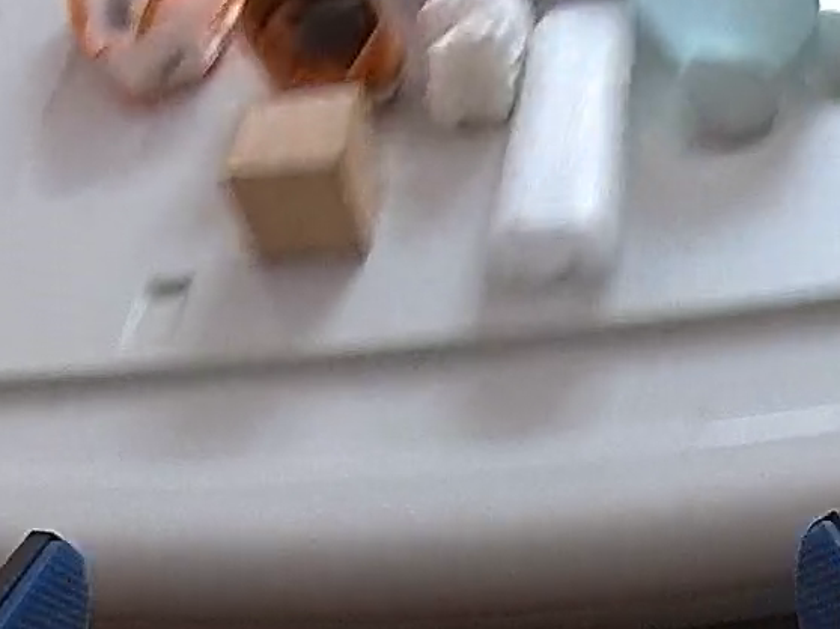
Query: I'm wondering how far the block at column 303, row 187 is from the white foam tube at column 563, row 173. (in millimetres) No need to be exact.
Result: 70
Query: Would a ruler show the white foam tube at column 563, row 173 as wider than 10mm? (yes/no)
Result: yes
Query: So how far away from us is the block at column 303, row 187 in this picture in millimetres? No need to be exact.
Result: 249
